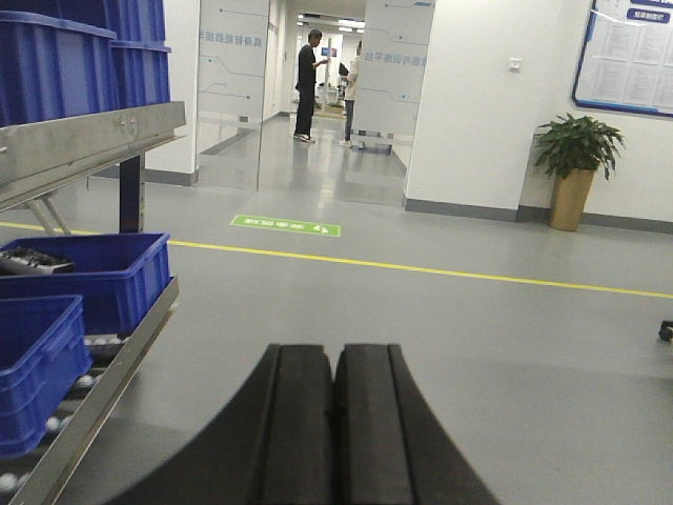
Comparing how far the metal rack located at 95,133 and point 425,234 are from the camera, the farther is point 425,234.
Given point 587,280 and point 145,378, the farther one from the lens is point 587,280.
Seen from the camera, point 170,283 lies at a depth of 4.9 ft.
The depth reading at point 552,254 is 11.5 ft.
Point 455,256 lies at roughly 10.7 ft from the camera.
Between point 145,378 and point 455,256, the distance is 6.9 ft.
